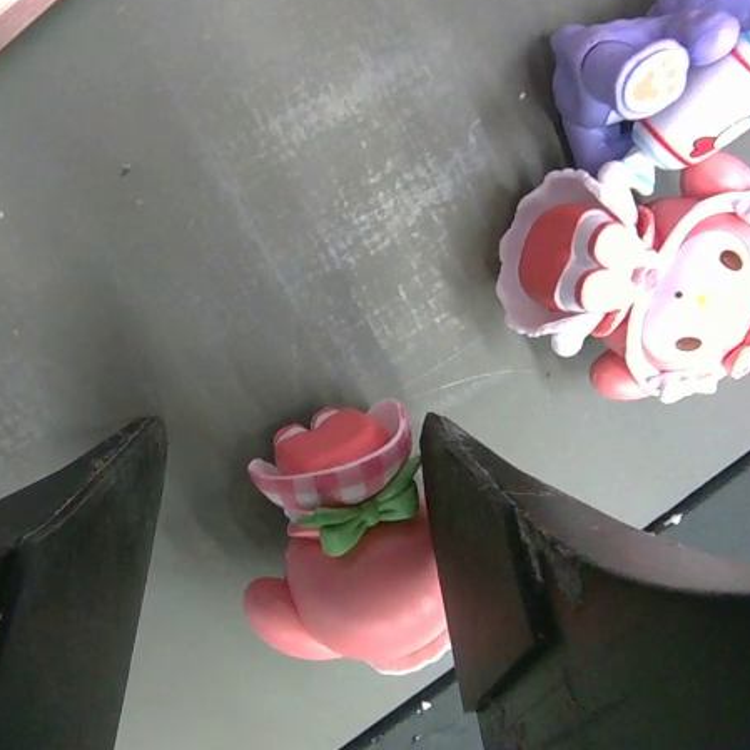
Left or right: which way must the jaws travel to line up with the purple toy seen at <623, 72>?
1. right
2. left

1. right

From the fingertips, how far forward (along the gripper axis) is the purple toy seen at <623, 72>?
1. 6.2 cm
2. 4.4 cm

2. 4.4 cm

